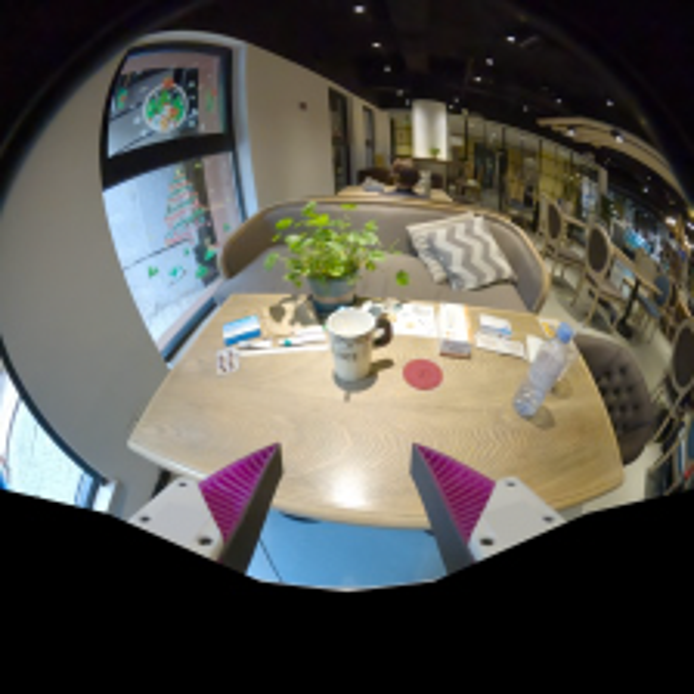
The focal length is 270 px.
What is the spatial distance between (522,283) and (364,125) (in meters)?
4.638

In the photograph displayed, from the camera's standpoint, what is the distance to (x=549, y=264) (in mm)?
2841

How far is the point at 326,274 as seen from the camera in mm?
665

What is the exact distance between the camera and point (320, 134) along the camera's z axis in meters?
2.488

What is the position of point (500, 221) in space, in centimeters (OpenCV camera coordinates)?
(91.8, -75.1, 132.2)

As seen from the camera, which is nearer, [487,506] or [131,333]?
[487,506]

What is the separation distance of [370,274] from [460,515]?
4.633ft

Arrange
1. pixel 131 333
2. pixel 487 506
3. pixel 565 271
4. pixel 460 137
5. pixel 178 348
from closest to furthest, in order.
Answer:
pixel 487 506 < pixel 131 333 < pixel 178 348 < pixel 565 271 < pixel 460 137

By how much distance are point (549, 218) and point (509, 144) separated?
3.677m

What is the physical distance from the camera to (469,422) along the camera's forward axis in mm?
477

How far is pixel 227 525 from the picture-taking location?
0.070 meters

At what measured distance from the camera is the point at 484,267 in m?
1.266

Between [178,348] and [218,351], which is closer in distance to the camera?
[218,351]

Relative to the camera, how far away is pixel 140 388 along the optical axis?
0.884m

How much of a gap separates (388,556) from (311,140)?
3452 millimetres

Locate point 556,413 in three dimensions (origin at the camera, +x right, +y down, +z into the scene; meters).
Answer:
(0.471, 0.155, 0.462)

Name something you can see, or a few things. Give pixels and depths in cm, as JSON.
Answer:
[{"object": "desk", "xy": [311, 435], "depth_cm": 47.6}]

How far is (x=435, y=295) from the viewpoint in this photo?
125.5 centimetres
